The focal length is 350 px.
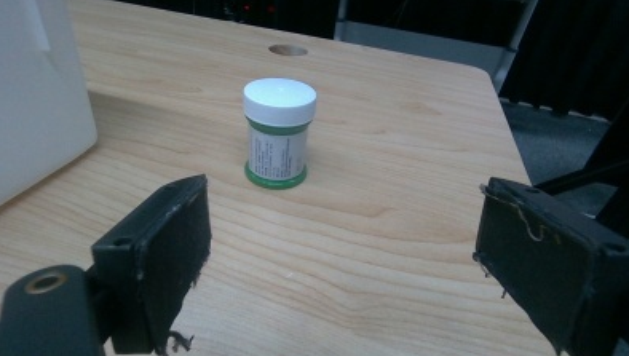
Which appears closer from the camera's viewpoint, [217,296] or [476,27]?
[217,296]

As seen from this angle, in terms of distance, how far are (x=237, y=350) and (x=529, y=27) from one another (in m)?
1.488

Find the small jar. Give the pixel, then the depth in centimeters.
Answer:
(280, 133), 18.9 centimeters

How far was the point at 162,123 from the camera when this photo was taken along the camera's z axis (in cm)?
25.5

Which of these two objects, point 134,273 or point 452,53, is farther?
point 452,53

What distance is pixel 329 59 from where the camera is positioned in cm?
43.2

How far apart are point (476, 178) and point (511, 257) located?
0.174m

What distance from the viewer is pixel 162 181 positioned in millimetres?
202

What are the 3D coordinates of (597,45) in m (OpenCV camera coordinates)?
(0.984, -0.461, 1.216)

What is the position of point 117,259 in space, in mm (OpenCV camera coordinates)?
(-35, 15, 61)

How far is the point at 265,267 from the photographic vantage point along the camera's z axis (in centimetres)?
16.0

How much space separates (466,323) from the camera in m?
0.148

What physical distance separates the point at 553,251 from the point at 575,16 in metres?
1.513

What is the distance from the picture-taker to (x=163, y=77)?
12.84 inches

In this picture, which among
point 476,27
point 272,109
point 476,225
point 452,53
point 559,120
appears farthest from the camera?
point 559,120

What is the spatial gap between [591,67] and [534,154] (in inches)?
15.49

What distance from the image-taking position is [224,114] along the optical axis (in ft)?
0.917

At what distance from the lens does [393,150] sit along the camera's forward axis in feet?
0.857
